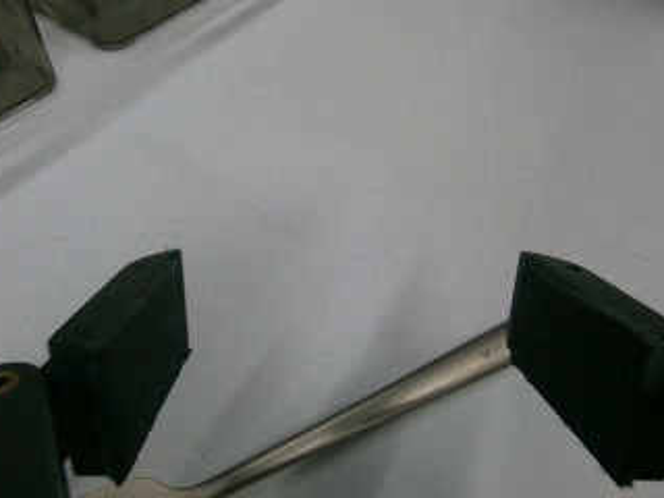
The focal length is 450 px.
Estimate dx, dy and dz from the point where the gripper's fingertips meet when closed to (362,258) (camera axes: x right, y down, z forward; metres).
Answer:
(0.007, -0.004, 0.047)

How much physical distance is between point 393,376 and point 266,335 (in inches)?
1.59

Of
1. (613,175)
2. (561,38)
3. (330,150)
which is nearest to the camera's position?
(330,150)

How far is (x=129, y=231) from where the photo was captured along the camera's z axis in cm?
15.1

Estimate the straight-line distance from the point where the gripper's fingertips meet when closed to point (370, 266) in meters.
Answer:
0.046

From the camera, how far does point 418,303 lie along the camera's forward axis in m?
0.154

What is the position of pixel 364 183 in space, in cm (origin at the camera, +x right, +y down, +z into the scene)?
(1.3, -2.6, 18.1)

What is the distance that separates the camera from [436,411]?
133 millimetres

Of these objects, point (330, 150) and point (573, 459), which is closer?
point (573, 459)

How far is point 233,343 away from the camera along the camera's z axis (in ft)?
0.443

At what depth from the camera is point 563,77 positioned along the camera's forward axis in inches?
9.86

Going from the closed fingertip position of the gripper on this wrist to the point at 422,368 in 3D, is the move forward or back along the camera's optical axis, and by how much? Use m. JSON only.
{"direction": "forward", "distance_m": 0.023}

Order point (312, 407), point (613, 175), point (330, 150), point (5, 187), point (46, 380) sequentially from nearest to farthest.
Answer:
point (46, 380)
point (312, 407)
point (5, 187)
point (330, 150)
point (613, 175)

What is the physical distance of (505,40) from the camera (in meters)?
0.264

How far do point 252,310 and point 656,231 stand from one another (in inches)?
6.71

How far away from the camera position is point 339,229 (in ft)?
0.545

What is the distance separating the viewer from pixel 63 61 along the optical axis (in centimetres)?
19.4

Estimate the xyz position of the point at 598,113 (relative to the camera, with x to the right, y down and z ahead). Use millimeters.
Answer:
(136, -70, 236)

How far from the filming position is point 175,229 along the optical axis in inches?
6.08

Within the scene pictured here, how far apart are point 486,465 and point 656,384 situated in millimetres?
73

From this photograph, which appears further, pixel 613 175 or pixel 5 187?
pixel 613 175

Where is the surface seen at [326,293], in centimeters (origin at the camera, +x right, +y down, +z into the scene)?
(-0.2, 1.5, 15.0)

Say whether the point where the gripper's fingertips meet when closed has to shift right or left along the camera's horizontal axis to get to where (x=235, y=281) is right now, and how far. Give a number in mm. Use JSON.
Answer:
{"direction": "left", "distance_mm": 36}

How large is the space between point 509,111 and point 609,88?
7.1 cm

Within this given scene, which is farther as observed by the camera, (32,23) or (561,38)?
(561,38)

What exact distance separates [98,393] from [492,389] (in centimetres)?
11.5

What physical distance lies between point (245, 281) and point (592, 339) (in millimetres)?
101
